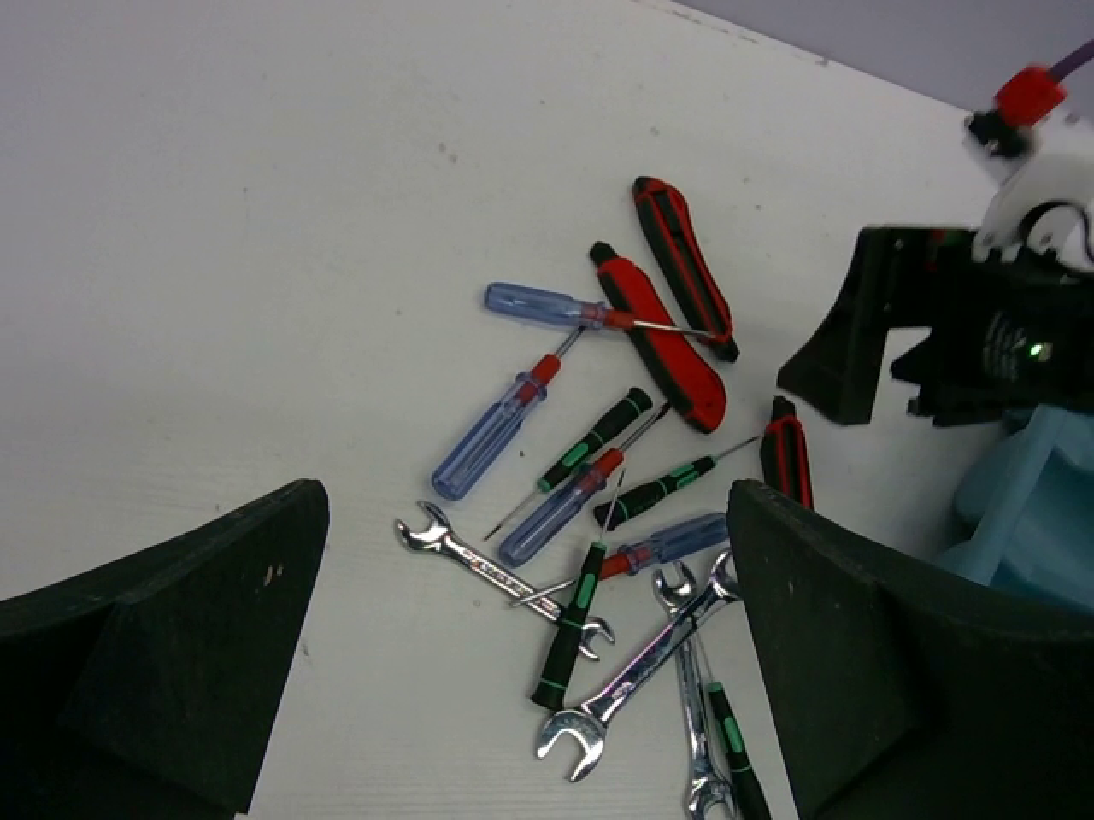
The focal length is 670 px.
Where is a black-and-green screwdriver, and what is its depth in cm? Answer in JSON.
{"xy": [636, 402], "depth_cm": 44.7}
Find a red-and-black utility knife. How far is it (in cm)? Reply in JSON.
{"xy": [662, 205], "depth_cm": 50.3}
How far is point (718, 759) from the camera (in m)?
0.401
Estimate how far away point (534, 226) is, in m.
0.481
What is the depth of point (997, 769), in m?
0.064
